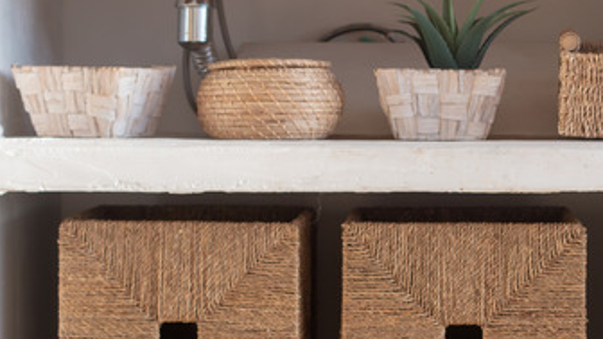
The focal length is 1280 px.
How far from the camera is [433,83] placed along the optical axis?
161cm

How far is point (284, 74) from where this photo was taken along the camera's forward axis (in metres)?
1.65

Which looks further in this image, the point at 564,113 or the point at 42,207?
the point at 42,207

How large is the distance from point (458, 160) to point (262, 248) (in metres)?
0.28

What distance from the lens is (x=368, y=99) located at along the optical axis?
1.91m

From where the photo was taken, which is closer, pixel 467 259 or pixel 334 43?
pixel 467 259

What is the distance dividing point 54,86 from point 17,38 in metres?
0.19

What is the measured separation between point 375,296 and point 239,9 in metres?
0.62

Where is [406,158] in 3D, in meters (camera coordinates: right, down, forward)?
(0.13, -0.01, 1.58)

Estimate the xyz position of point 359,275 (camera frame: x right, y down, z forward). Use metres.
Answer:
(0.07, 0.13, 1.64)

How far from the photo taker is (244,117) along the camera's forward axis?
166 centimetres

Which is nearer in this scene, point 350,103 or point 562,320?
point 562,320

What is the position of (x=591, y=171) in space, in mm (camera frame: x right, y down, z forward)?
(357, 3, 1561)

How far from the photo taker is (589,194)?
199 centimetres

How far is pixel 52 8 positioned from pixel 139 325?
1.93 feet

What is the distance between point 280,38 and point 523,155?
1.96 ft

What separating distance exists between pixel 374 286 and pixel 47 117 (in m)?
0.48

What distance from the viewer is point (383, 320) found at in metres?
1.64

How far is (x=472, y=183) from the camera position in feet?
5.17

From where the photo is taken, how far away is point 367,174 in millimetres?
1586

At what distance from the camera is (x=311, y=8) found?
2.04 m
